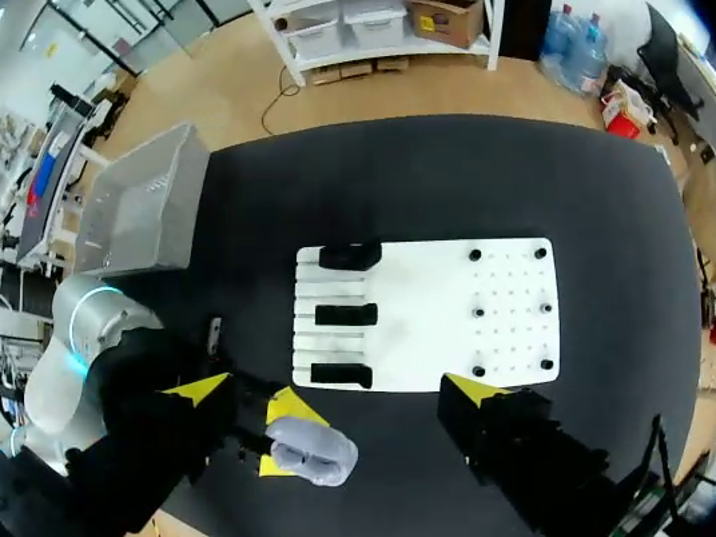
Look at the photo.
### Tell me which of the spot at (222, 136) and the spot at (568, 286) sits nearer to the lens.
The spot at (568, 286)

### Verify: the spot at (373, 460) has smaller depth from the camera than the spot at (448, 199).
Yes

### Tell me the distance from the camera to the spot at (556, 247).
27.0 centimeters

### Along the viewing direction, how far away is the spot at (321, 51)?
121.7 centimeters

